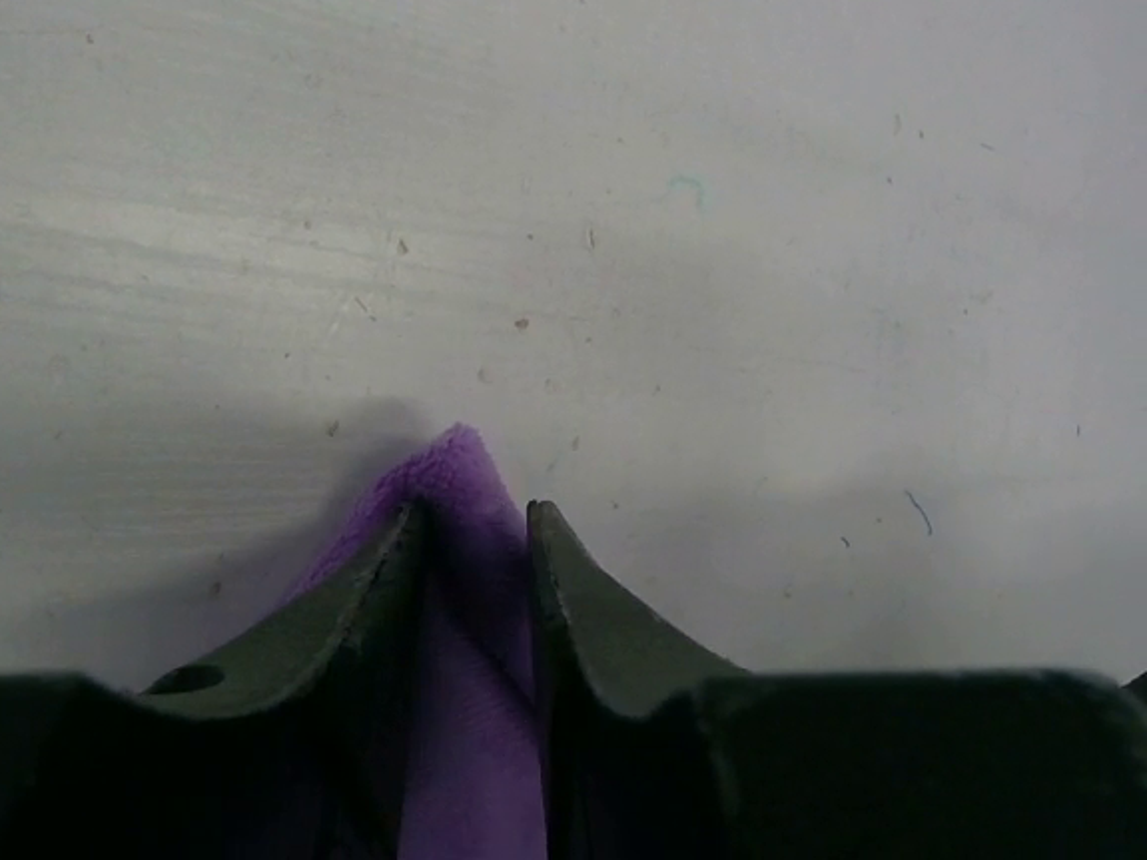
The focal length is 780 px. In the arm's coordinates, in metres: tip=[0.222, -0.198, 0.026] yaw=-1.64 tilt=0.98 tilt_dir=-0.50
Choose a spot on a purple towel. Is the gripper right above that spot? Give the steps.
Purple towel: at (475, 805)
Going straight down, the gripper lands at: (455, 510)
Offset right in the image ≈ 0.006 m
Offset up in the image ≈ -0.061 m
Image right, in the arm's axes = (cos(yaw), sin(yaw)) = (cos(-1.64), sin(-1.64)) = (-0.069, -0.998)
Image up, in the arm's axes = (-sin(yaw), cos(yaw)) = (0.998, -0.069)
Move = offset right × image right + offset up × image up = 0.006 × (-0.069, -0.998) + (-0.061) × (0.998, -0.069) = (-0.061, -0.002) m
New position = tip + move = (0.222, -0.198) + (-0.061, -0.002) = (0.161, -0.200) m
Length of the move = √((-0.061)² + (-0.002)²) = 0.061 m
Lined up (within 0.02 m)? 0.061 ≥ 0.02, so no
